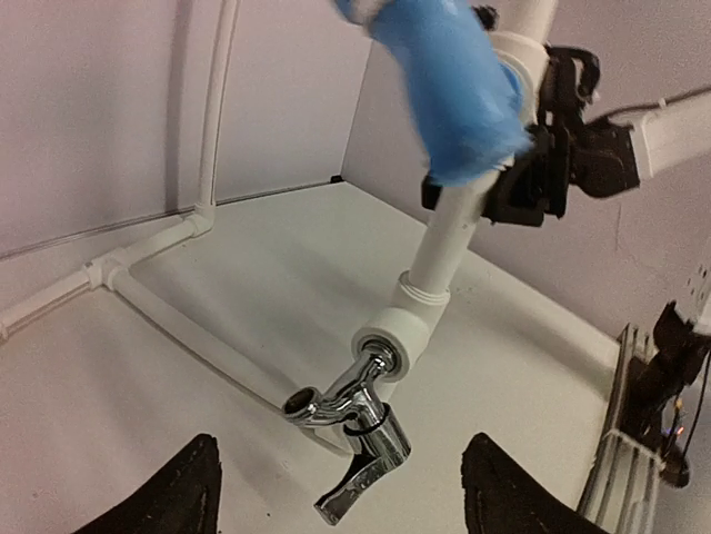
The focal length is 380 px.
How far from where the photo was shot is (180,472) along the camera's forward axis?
7.0 cm

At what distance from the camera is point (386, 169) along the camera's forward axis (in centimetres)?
85.0

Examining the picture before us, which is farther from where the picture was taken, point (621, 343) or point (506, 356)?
point (621, 343)

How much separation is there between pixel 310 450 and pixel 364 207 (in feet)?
1.826

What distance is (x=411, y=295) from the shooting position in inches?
8.07

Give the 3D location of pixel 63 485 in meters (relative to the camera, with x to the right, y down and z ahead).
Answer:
(-0.226, 0.180, 0.206)

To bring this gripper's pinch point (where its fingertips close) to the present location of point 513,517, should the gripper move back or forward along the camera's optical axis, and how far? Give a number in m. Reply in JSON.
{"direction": "back", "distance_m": 0.031}

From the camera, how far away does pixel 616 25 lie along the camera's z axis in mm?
437

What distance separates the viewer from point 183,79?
1.721ft

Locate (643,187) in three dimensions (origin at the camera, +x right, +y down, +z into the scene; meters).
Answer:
(0.501, -0.122, 0.492)

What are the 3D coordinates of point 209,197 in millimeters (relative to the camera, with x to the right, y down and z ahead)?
(-203, -93, 534)

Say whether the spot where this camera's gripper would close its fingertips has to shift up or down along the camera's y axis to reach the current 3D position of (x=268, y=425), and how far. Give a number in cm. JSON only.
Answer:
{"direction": "down", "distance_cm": 9.8}

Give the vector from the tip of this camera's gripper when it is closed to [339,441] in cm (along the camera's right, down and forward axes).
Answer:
(-0.6, 10.8, 21.6)

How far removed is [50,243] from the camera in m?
0.460

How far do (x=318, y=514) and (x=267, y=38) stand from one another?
696 millimetres

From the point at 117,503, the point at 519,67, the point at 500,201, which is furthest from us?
the point at 117,503

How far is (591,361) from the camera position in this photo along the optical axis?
0.491 meters

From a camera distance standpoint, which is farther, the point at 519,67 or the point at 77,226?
the point at 77,226

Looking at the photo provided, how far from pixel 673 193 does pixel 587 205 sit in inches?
6.49

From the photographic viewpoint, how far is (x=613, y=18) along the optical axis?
17.09 inches

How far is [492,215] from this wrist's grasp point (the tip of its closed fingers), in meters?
0.143

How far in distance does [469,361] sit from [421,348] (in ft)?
0.884

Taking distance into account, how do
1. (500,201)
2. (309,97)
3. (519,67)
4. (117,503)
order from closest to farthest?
(519,67)
(500,201)
(117,503)
(309,97)

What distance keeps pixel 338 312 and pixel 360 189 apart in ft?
1.630

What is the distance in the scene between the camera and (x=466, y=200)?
18.5 cm

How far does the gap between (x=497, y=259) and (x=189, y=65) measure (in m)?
0.666

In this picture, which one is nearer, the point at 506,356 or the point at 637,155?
the point at 637,155
